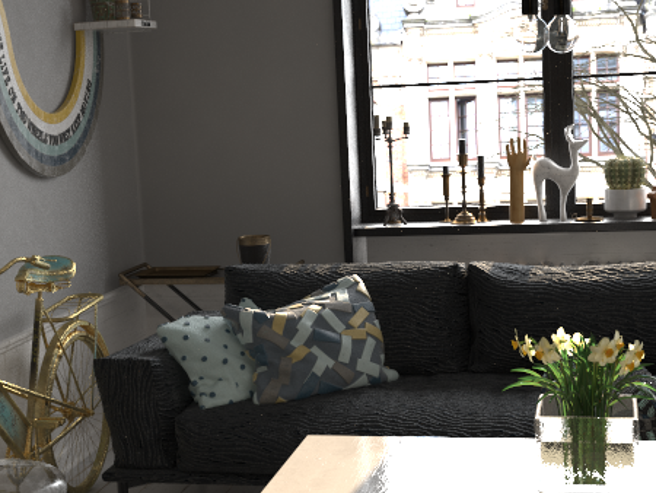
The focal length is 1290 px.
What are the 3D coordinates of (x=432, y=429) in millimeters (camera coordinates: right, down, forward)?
(318, 560, 3952)

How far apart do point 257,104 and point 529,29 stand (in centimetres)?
301

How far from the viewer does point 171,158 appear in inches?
226

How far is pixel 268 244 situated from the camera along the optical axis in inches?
211

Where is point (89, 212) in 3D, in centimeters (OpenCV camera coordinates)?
(-98, -14, 525)

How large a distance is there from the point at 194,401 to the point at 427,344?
83cm

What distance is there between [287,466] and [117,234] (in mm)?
2602

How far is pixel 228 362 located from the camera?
4232mm

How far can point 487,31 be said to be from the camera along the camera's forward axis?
3581cm

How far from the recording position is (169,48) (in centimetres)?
568

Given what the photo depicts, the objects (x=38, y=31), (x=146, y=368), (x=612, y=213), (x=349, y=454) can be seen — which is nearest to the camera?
(x=349, y=454)

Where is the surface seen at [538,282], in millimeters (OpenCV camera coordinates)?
(713, 122, 4398)

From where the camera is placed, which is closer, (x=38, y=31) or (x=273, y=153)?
(x=38, y=31)

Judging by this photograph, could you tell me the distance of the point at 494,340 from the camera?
4.41 m

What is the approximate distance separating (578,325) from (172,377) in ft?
4.44

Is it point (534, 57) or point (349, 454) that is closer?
point (349, 454)

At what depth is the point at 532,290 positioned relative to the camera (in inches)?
172

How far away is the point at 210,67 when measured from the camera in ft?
18.5

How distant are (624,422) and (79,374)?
2.83 meters

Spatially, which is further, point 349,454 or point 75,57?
point 75,57

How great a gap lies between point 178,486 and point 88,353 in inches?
32.1

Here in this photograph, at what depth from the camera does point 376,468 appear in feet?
10.1

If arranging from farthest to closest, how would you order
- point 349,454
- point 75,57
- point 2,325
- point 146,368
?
point 75,57 → point 2,325 → point 146,368 → point 349,454
